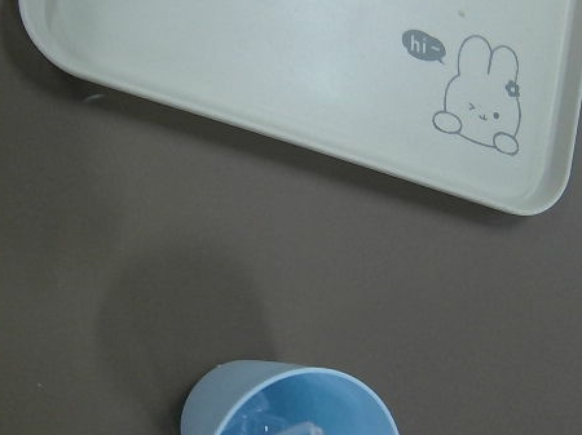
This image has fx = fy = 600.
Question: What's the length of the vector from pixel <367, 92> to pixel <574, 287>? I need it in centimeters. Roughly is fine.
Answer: That's roughly 17 cm.

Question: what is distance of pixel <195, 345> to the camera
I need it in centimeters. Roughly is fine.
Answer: Depth: 28 cm.

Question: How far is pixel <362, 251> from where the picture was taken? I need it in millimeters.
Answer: Around 317 mm.

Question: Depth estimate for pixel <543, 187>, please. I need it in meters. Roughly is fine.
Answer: Roughly 0.36 m.

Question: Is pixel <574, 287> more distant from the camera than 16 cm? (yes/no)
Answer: yes

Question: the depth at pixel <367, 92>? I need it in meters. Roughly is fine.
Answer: Approximately 0.32 m.

